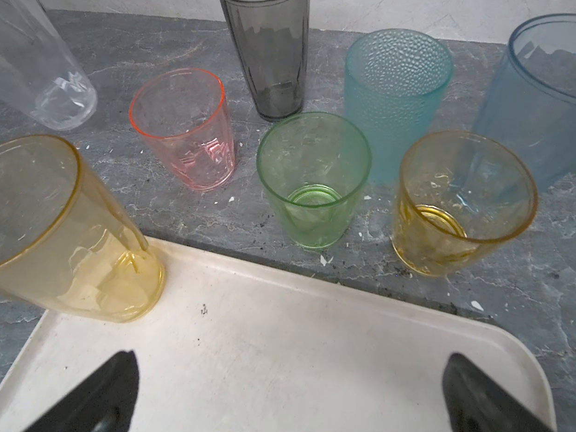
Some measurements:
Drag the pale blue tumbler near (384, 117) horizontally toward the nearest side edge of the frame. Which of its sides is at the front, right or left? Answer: right
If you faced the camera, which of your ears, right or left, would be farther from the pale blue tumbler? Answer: right
